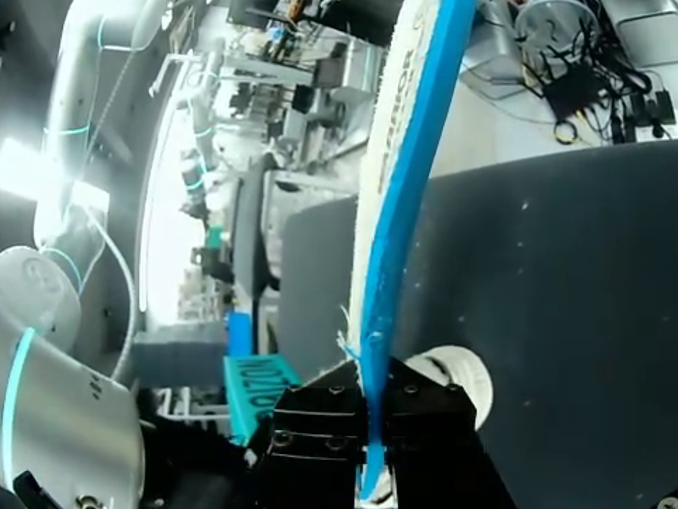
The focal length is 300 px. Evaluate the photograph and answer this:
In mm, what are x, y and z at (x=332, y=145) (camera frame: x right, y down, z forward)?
(-66, -896, 2340)

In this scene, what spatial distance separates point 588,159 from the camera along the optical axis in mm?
136

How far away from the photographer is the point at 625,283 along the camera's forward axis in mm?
112

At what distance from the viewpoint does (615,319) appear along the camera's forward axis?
0.378 ft

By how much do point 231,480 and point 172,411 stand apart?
4.342 m

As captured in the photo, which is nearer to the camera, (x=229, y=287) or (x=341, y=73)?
(x=341, y=73)

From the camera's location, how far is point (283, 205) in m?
1.455

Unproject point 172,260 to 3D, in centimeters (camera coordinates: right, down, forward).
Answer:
(-295.1, 10.6, 465.3)

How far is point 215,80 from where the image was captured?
1.500 m

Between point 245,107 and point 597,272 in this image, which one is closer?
point 597,272

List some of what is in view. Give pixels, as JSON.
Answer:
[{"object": "white insole", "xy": [408, 148]}]

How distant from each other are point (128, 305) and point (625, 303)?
5.604 metres

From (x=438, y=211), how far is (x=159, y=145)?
219.35 inches

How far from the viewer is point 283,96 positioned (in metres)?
3.617

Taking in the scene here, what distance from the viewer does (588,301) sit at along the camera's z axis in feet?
0.441

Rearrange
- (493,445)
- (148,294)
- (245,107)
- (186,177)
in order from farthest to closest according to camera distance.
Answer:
(148,294)
(245,107)
(186,177)
(493,445)

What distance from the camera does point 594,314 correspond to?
0.130m

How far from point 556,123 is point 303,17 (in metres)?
1.862
